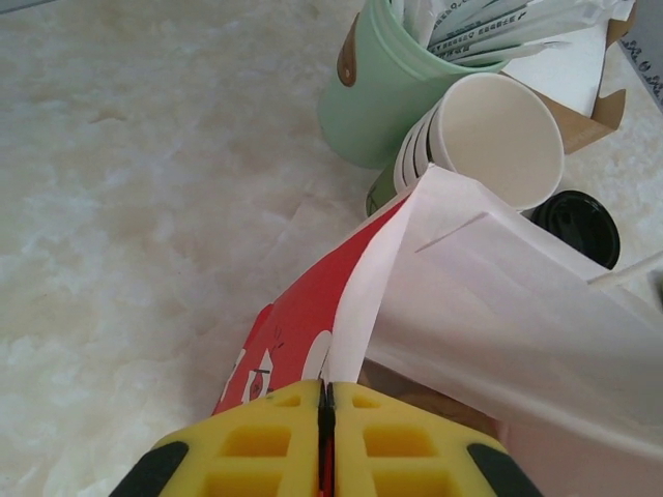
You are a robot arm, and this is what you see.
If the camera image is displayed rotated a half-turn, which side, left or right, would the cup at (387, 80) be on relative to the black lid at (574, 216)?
Right
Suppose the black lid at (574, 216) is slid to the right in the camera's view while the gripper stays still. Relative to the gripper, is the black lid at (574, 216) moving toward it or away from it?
Away from it
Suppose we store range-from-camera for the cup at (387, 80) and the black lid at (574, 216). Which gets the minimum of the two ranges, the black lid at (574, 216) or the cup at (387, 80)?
The cup
